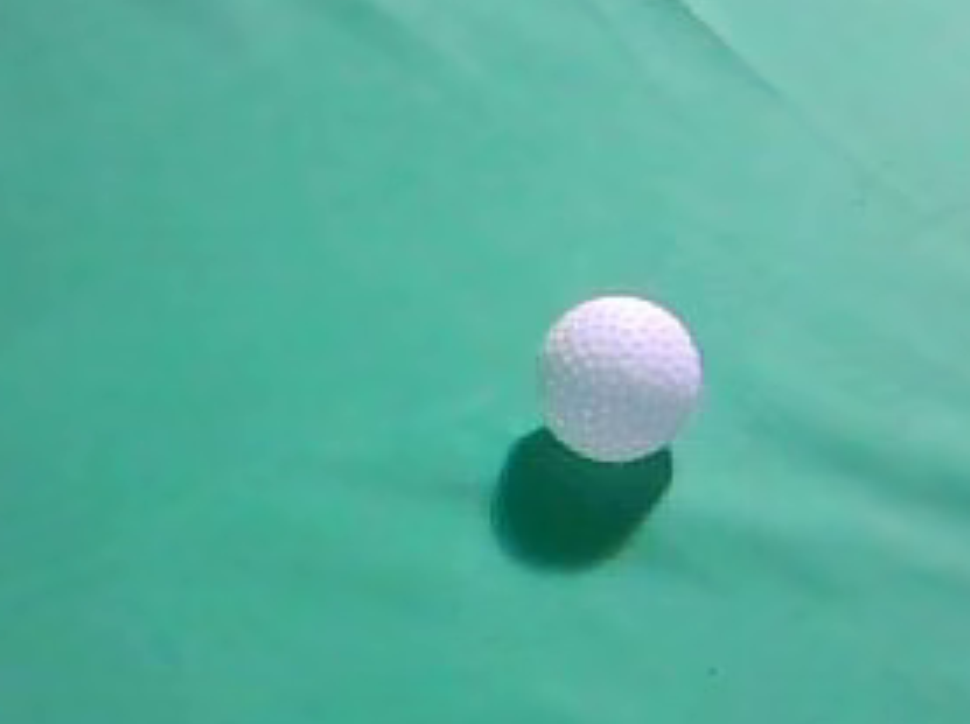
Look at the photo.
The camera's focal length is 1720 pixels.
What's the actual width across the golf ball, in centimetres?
Approximately 3.8 centimeters.
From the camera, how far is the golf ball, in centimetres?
Approximately 40.2 centimeters.
